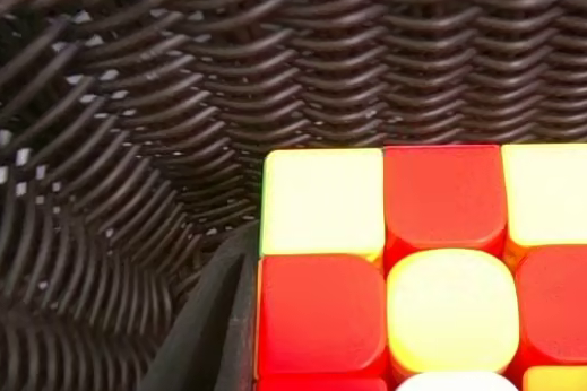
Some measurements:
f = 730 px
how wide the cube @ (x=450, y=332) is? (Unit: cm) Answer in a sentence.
Width-wise, the cube @ (x=450, y=332) comes in at 2.0 cm.

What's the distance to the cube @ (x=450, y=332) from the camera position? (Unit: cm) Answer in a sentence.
The camera is separated from the cube @ (x=450, y=332) by 11.2 cm.

